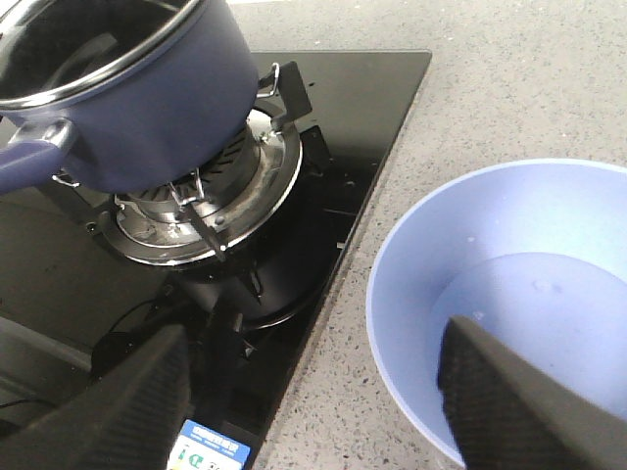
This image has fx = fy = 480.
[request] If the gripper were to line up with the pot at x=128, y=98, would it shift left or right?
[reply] left
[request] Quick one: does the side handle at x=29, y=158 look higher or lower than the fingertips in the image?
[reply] higher
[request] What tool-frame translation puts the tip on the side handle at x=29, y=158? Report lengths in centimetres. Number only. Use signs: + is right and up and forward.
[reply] [-14.7, 1.5, 15.0]
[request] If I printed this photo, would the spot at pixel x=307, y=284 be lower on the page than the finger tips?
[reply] no
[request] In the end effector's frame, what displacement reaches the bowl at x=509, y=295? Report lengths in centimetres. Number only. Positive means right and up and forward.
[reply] [10.5, -5.6, 13.1]
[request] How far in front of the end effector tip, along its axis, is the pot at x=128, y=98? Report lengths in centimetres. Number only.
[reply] 17.1
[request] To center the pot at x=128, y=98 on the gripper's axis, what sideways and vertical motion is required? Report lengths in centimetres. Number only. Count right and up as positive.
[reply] [-10.0, 4.3]
